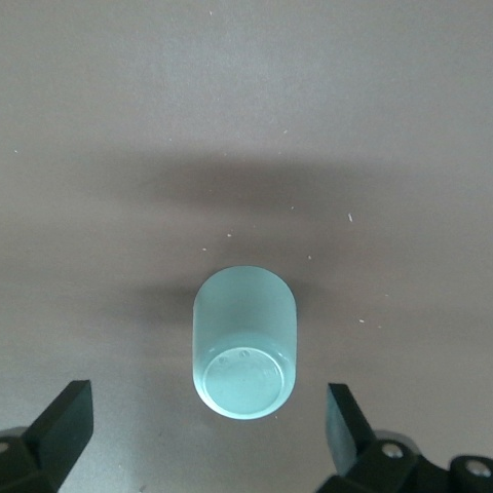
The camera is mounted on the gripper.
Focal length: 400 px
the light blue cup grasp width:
6.1 cm
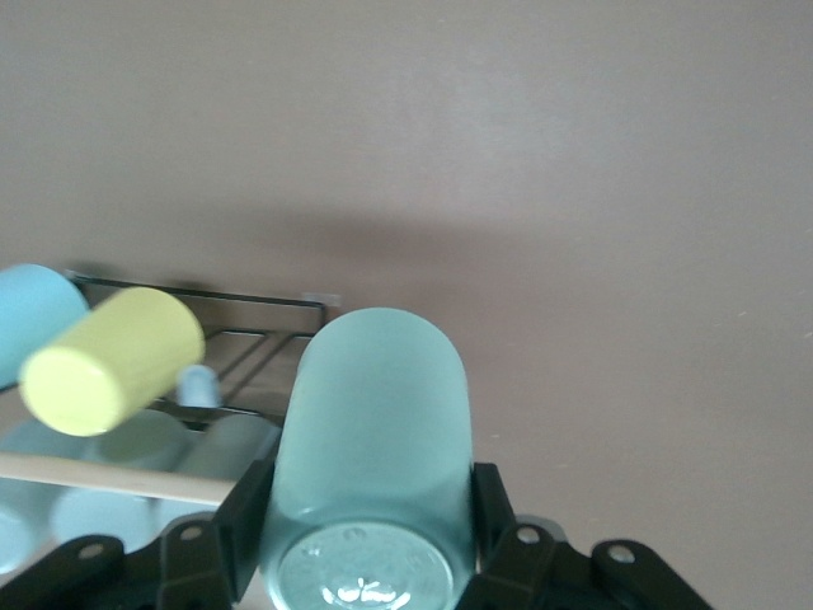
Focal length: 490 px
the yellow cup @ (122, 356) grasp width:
6.2 cm
